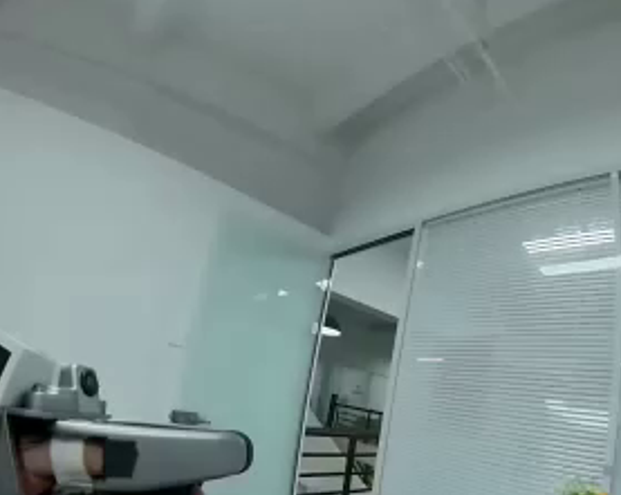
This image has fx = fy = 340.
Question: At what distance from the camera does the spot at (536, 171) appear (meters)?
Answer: 1.49 meters

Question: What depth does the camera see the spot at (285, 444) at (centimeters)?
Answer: 219 centimeters

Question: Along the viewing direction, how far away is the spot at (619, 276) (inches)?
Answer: 36 inches

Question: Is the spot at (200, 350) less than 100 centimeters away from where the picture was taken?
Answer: No

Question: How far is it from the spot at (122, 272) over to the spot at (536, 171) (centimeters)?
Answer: 238 centimeters

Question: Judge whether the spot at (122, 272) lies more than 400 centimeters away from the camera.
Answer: No

